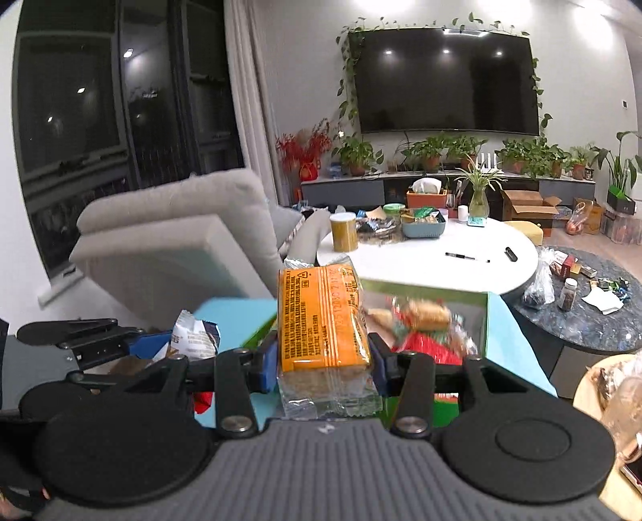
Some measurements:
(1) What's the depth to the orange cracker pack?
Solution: 5.1 inches.
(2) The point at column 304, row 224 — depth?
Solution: 39.5 inches.
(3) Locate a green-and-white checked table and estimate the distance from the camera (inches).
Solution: Not in frame.
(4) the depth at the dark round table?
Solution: 22.6 inches.
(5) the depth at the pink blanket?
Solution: Pink blanket not visible.
